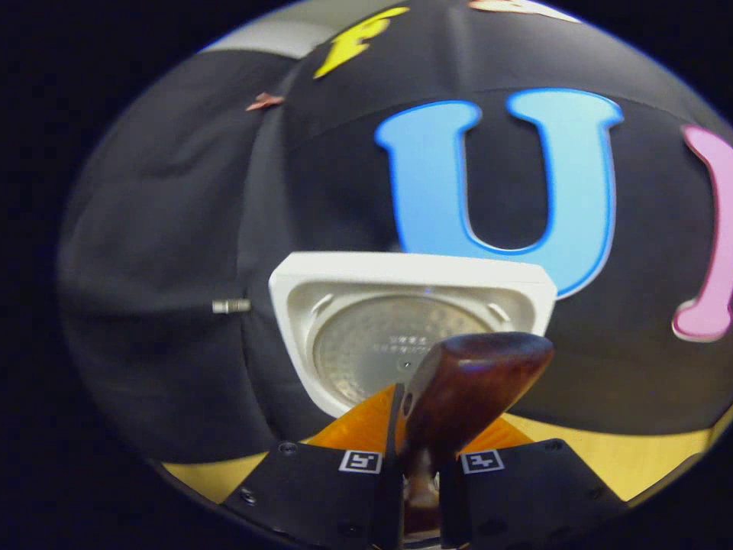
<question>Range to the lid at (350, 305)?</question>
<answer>around 17.6 centimetres</answer>
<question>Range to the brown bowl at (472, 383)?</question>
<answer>around 5.1 centimetres</answer>
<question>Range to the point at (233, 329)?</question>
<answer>around 60.3 centimetres</answer>
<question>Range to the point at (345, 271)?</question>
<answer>around 16.2 centimetres</answer>
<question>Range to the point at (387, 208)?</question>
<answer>around 31.1 centimetres</answer>
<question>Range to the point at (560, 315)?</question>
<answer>around 20.9 centimetres</answer>
